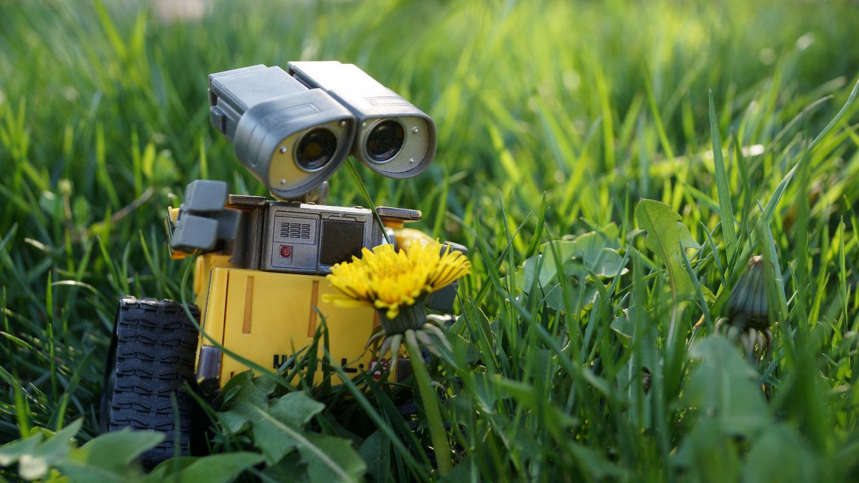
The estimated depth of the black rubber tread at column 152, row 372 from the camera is 11.4 inches.
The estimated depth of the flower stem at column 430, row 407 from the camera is 10.4 inches.
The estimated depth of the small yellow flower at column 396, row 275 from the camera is 10.6 inches.
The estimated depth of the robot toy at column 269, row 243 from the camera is 11.7 inches.
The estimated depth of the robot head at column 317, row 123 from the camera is 10.6 inches.
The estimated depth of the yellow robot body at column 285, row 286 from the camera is 11.7 inches.
